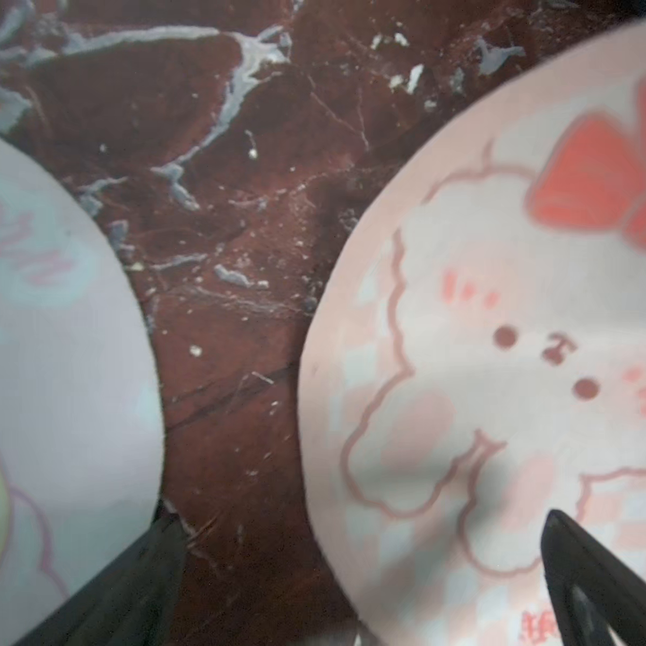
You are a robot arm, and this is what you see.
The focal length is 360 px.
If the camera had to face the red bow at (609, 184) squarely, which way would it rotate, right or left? right
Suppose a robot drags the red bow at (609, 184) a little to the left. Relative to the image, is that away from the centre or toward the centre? toward the centre
